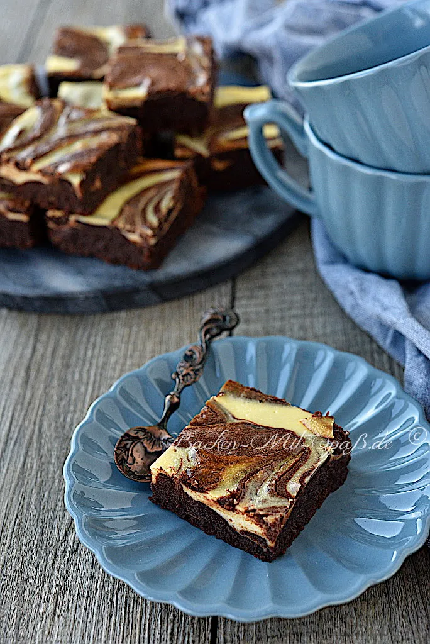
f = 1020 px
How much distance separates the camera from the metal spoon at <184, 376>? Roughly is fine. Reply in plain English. About 0.41 meters from the camera.
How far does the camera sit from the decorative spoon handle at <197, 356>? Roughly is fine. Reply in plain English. The decorative spoon handle at <197, 356> sits about 0.42 meters away.
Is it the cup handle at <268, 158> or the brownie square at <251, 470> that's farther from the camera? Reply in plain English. The cup handle sits farther back.
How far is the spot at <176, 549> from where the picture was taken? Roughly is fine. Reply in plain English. Its depth is about 0.36 meters.
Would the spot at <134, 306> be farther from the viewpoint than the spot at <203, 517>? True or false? true
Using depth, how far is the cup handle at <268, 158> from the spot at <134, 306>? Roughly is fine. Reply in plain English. Roughly 0.10 meters.
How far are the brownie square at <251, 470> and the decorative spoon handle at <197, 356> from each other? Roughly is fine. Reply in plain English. Around 0.07 meters, point to point.
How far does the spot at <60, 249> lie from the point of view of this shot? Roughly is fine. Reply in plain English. Maybe 0.52 meters.
